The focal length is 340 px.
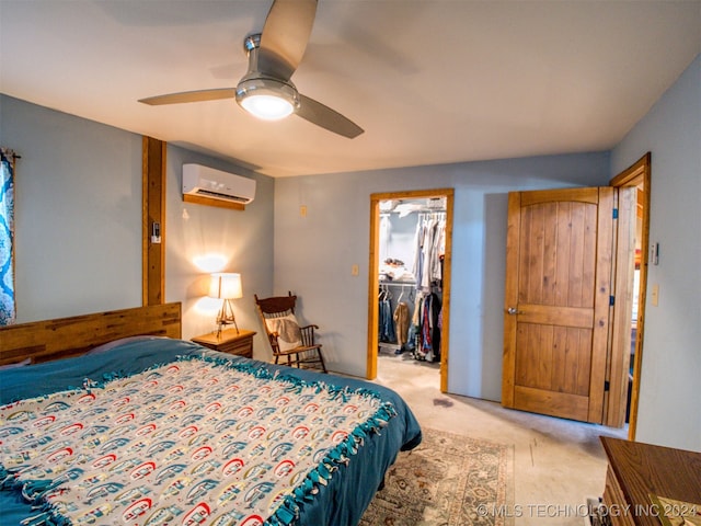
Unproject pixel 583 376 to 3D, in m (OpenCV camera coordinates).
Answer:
(2.00, 0.98, 2.92)

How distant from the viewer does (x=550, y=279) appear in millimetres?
3000

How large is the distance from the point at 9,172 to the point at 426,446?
3250 mm

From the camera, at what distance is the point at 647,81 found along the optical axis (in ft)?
5.77

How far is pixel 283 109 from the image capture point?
58.0 inches

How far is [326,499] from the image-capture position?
3.90ft

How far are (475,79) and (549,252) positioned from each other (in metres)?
1.85

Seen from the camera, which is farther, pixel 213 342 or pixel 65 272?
pixel 213 342

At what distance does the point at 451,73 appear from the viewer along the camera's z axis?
1737mm

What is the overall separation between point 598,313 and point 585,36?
2274 mm

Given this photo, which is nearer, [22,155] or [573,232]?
[22,155]

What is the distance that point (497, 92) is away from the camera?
1927 millimetres

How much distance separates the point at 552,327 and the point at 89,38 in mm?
3656

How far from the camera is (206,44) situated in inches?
60.2

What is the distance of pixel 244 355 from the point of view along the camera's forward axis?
11.2 ft

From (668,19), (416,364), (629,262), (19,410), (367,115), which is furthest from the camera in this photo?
(416,364)

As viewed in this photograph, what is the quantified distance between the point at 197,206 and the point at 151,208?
464mm

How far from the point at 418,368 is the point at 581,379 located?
180cm

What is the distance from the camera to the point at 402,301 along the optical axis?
5.08 meters

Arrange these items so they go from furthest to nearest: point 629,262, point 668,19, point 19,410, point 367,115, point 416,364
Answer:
point 416,364 > point 629,262 > point 367,115 > point 19,410 > point 668,19

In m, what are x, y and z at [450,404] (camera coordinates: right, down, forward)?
(0.95, 1.35, 3.23)

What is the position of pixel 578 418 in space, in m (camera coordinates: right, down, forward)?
(1.97, 1.34, 2.94)

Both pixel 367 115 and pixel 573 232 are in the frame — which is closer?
pixel 367 115
